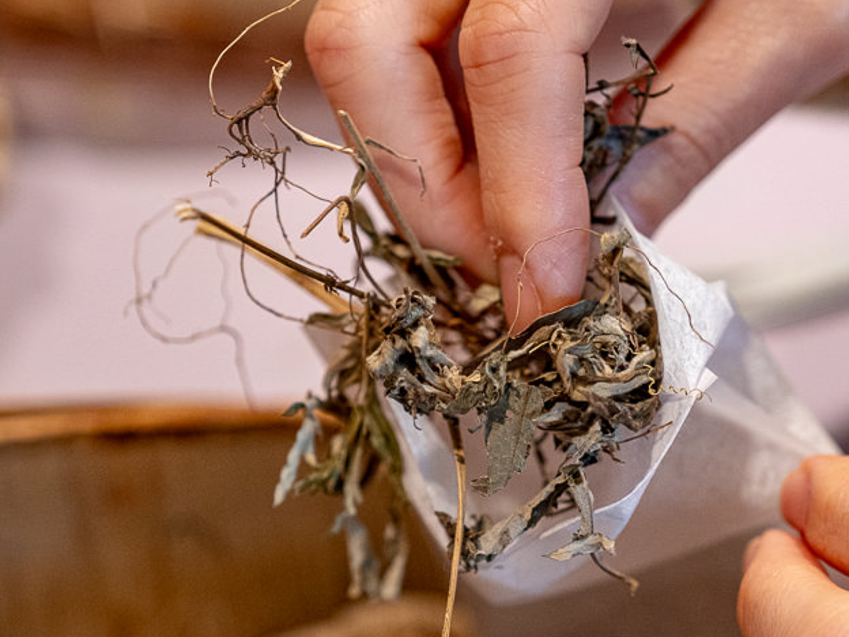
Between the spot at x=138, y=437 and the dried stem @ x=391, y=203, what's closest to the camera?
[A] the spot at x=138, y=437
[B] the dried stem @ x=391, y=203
[B]
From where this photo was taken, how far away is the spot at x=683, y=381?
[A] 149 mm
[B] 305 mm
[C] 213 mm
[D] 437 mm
[A]
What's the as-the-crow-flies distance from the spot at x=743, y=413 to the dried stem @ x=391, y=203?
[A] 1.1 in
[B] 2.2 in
[B]
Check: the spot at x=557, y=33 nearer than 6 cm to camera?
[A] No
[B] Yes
[A]
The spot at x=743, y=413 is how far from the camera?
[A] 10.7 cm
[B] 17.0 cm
[B]
